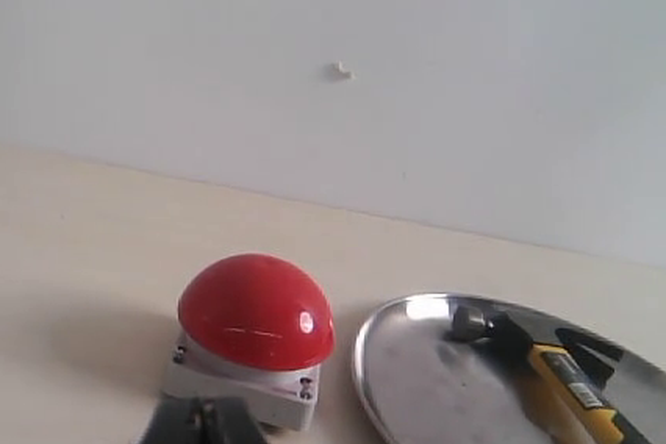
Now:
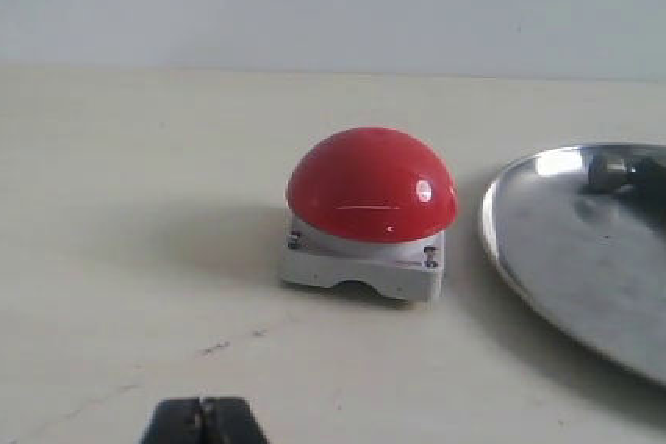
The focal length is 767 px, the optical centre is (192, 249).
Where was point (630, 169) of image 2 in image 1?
[488, 323]
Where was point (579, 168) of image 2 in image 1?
[445, 315]
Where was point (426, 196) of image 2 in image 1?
[307, 327]
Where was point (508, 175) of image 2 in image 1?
[381, 315]
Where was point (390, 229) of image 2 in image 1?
[271, 356]
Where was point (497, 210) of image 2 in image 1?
[368, 346]
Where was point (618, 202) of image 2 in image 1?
[475, 352]
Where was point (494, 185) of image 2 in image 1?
[368, 322]
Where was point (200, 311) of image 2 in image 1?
[77, 416]
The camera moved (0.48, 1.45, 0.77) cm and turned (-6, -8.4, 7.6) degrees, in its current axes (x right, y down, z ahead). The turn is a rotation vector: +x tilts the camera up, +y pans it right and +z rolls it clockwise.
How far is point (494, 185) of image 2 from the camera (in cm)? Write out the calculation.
Same point in image 1: (368, 322)
Lens distortion: small
Corrected for the turn = (368, 322) rotated by (6, 8.4, -7.6) degrees = (494, 210)
Disparity in y = 210 - 185 = 25 px
Pixels from centre = 210 - 249 = -39 px
Depth = (focal length × move down - pixels from centre × move ahead) / disparity = (767 × 1.45 - (-39) × 0.77) / 25 = (1112.15 - (-30.03)) / 25 = 1142.18 / 25 = 45.7 cm
